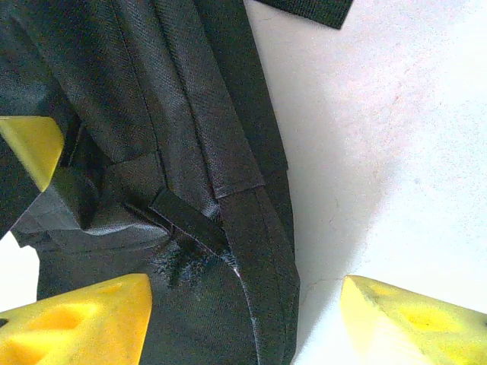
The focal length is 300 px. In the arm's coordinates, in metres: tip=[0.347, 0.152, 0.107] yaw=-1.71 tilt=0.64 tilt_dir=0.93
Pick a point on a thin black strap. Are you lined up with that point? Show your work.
Thin black strap: pixel (330, 13)
Spot straight below the gripper: (333, 219)
Error right in the image ≈ -0.006 m
Error up in the image ≈ 0.109 m
Image right, in the arm's axes = (cos(yaw), sin(yaw)) = (cos(-1.71), sin(-1.71)) = (-0.139, -0.990)
Image up, in the arm's axes = (-sin(yaw), cos(yaw)) = (0.990, -0.139)
Move = error right × image right + error up × image up = -0.006 × (-0.139, -0.990) + 0.109 × (0.990, -0.139) = (0.109, -0.009) m
New position = tip + move = (0.347, 0.152) + (0.109, -0.009) = (0.456, 0.143) m
Distance to move = √(0.109² + (-0.009)²) = 0.109 m
Lined up (within 0.02 m)? 0.109 ≥ 0.02, so no
